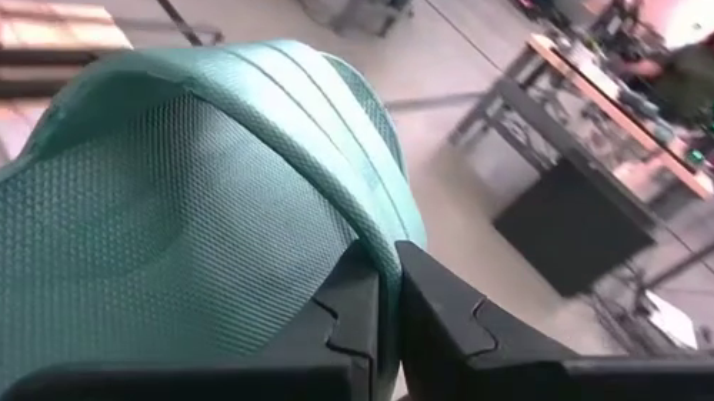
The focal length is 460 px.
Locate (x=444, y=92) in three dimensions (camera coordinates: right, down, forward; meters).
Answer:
(0.661, -0.823, 3.482)

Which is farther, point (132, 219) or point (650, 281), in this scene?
point (650, 281)

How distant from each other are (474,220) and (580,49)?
108.4cm

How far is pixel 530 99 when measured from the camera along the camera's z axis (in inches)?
104.56

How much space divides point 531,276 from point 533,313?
0.264 meters

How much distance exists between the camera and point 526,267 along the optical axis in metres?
2.495

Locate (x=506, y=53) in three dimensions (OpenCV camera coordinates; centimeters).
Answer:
(163.1, -161.3, 502.0)

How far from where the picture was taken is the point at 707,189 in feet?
7.294

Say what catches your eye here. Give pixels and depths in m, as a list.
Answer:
- person (710, 69): 2.699 m

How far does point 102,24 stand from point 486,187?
246.9cm

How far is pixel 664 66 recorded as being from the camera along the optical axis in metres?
2.683

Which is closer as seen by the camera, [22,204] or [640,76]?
[22,204]

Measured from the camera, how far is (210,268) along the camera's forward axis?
13.6cm

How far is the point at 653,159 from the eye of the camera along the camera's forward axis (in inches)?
95.16

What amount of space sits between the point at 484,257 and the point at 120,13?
6.899ft

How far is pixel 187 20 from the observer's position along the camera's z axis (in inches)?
92.04

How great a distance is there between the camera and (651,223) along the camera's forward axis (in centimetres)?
226.5

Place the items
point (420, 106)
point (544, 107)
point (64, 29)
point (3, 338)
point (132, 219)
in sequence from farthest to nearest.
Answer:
1. point (420, 106)
2. point (544, 107)
3. point (64, 29)
4. point (132, 219)
5. point (3, 338)
